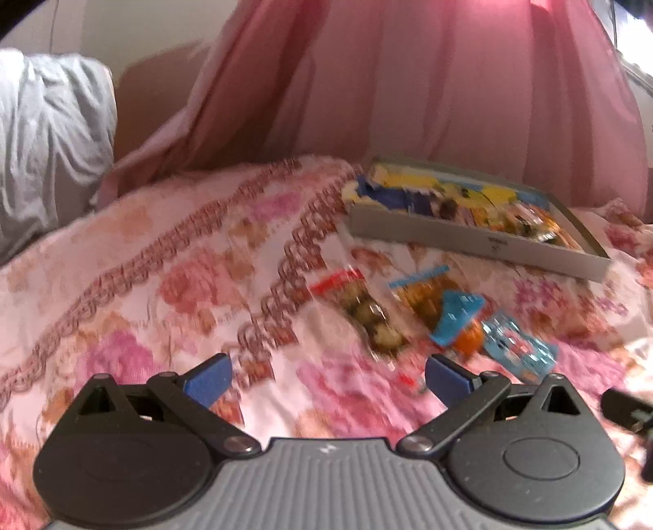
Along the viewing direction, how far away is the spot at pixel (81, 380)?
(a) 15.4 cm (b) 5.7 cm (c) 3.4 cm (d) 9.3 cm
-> (a) 15.4 cm
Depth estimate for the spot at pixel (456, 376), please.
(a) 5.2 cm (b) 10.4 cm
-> (b) 10.4 cm
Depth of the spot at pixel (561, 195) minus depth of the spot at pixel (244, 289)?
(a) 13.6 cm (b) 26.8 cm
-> (b) 26.8 cm
